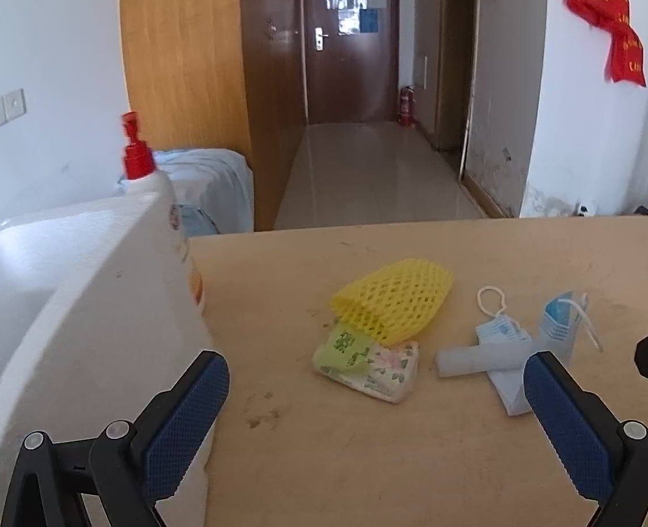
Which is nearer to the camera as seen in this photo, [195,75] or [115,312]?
[115,312]

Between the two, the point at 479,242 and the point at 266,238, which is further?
the point at 266,238

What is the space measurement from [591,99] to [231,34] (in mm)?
1623

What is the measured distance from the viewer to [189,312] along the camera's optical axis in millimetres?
210

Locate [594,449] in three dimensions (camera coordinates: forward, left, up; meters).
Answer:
(0.055, -0.060, -0.045)

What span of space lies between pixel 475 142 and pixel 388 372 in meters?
2.119

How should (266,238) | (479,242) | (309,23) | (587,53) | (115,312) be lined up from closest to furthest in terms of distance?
(115,312)
(479,242)
(266,238)
(587,53)
(309,23)

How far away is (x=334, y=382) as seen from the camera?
26.2 centimetres

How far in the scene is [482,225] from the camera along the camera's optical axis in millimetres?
422

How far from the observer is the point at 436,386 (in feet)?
0.807

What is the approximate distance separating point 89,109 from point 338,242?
1293mm

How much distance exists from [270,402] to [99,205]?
180mm

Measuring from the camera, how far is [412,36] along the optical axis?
3.134m

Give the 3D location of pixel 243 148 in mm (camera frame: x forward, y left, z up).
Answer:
(1502, 371, 507)

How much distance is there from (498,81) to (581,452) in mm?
1977

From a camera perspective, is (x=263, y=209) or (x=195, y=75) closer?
(x=195, y=75)

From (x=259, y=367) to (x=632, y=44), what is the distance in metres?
1.825

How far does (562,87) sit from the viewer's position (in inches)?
44.54

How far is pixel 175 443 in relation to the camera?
0.076m

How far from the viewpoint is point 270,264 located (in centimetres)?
39.4

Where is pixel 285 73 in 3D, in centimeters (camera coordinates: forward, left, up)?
(227.4, 32.0, 135.7)

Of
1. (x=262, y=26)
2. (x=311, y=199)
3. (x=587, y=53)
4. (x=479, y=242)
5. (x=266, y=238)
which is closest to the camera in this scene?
(x=479, y=242)

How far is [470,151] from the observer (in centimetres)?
209.4
